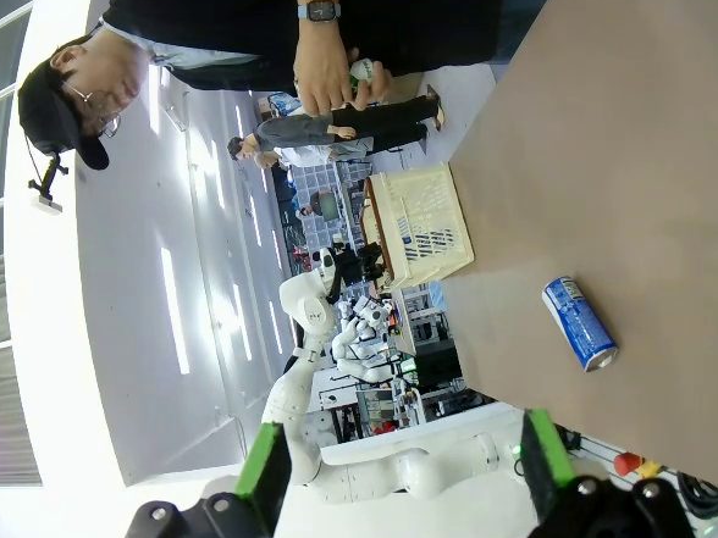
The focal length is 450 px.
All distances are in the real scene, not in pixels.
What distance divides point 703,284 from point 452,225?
0.71 meters

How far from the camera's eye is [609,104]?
1.402 feet

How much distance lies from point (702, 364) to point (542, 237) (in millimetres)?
395

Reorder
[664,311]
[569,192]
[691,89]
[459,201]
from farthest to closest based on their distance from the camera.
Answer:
[459,201], [569,192], [664,311], [691,89]

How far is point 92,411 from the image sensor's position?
2.43 metres

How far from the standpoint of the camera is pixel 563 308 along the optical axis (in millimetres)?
560

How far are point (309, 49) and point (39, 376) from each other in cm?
304.6

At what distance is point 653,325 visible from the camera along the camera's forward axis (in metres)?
0.44

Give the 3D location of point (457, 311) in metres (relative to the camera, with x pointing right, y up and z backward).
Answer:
(0.314, -0.135, -1.392)

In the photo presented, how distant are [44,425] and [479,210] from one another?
3089 millimetres

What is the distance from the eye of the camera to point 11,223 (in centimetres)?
267.8

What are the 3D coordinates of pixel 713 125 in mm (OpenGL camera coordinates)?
(307, 131, -281)

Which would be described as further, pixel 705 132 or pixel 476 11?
pixel 476 11

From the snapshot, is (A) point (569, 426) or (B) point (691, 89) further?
(A) point (569, 426)

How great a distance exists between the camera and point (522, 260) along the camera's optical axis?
84.4 centimetres

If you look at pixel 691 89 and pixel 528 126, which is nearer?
pixel 691 89

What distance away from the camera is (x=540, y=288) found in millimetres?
770

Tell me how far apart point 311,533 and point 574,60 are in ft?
6.47

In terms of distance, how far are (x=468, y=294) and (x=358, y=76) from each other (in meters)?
0.75

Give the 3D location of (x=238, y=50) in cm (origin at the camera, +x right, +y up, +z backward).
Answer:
(-20.0, 36.7, -66.4)

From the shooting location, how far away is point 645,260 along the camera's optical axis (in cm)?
43.8

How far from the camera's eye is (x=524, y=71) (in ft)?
2.00

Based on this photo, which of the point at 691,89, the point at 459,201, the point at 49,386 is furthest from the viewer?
the point at 49,386
